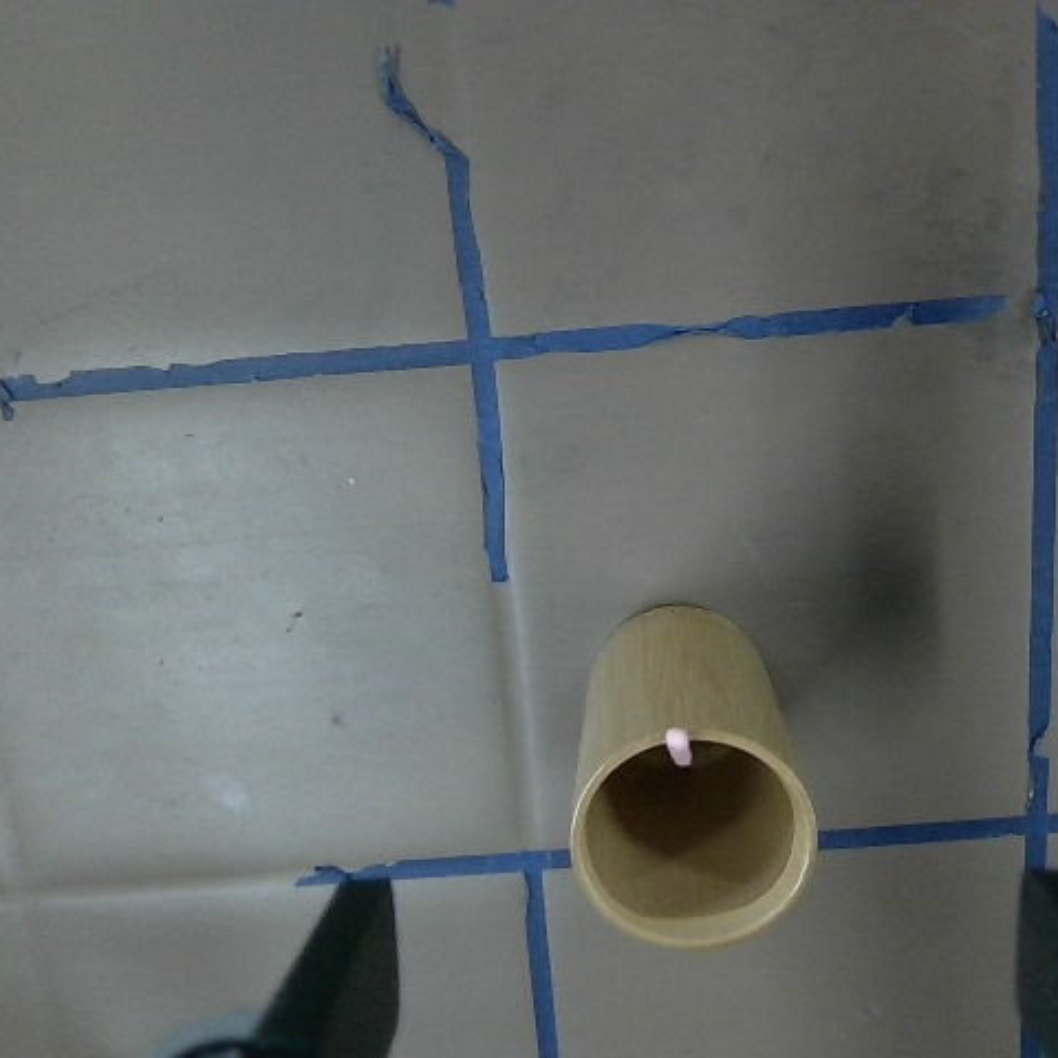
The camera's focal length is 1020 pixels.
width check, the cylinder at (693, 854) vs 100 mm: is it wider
nope
